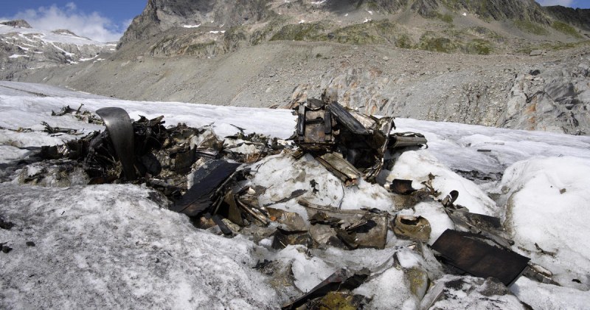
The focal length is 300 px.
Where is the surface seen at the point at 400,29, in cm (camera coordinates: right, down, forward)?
(1641, -1963, 4700)

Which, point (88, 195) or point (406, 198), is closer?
point (88, 195)

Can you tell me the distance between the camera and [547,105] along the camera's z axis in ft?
53.6

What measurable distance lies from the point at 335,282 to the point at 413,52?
3468 centimetres

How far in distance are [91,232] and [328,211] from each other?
3.33 metres

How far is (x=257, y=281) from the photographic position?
10.9ft

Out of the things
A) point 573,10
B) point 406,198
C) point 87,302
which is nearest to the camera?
point 87,302

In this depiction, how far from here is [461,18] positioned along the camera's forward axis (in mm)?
57875

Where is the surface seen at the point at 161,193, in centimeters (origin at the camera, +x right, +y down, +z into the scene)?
(-229, 67, 518)

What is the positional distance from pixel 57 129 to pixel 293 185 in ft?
24.6

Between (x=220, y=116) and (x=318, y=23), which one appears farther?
(x=318, y=23)

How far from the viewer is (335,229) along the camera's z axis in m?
4.57

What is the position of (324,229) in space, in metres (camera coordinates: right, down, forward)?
(0.46, 1.14, 4.60)

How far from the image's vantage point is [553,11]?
250 feet

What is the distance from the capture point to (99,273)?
122 inches

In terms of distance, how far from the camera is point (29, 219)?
3.82 meters

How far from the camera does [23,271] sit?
2941mm

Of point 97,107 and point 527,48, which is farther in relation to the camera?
point 527,48

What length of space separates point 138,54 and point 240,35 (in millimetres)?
22341

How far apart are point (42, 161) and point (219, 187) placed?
13.7 ft

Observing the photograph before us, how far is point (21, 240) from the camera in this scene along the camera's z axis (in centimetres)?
337

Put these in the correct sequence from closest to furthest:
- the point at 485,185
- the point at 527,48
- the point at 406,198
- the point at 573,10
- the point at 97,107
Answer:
the point at 406,198 < the point at 485,185 < the point at 97,107 < the point at 527,48 < the point at 573,10

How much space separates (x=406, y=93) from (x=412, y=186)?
18.6 meters
